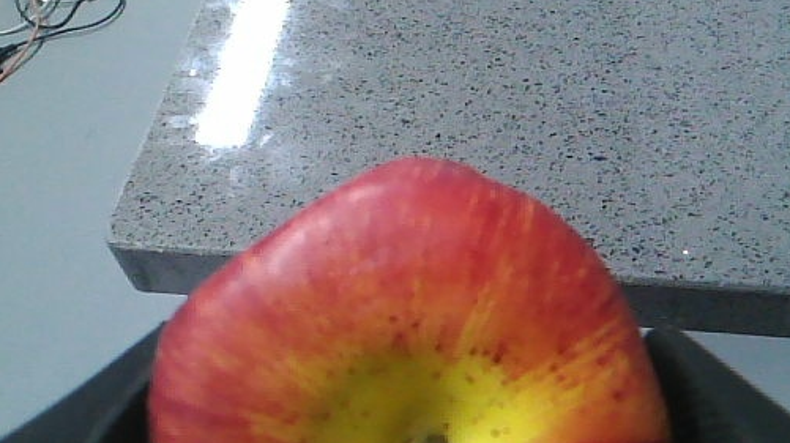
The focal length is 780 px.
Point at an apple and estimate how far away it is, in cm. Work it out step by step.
Pixel: (413, 383)
Endpoints: (153, 373), (653, 373)
Span in pixels = 653 − 153 = 500 px
True span ≈ 6.1 cm
Distance = focal length × true span ÷ span in pixels = 780 × 6.1 ÷ 500 = 9.5 cm
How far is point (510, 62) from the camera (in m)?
0.409
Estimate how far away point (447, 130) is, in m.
0.380
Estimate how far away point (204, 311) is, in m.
0.094
